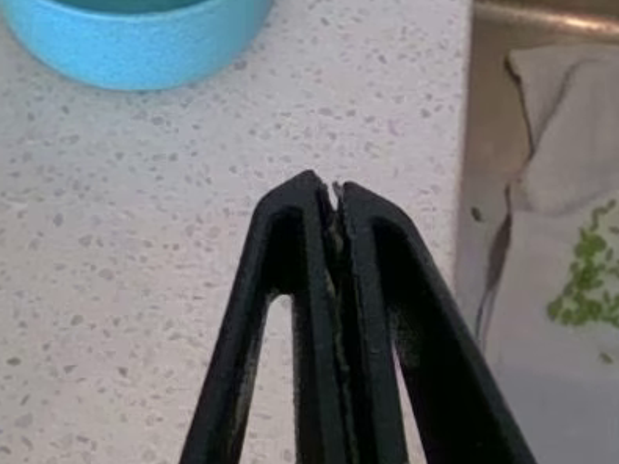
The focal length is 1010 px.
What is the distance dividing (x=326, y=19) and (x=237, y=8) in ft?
0.217

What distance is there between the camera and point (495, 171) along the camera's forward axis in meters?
0.634

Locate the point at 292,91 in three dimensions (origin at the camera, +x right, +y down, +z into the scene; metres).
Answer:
(-0.007, -0.052, 0.379)

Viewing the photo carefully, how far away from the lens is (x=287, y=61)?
0.385m

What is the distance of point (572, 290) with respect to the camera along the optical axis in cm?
59.0

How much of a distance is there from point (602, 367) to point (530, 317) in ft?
0.154

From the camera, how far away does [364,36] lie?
0.395 metres

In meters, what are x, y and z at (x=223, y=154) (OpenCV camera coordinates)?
(-0.031, -0.027, 0.363)

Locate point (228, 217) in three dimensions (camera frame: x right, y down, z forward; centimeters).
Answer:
(-2.9, -0.5, 35.1)

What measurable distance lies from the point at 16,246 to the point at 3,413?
5.8 centimetres

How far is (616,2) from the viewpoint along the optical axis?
2.219ft

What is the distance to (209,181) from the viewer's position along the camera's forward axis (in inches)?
14.03

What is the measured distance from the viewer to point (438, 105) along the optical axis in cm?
38.2

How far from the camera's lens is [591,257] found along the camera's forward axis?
0.601m

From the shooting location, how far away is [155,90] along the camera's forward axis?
37.3 centimetres
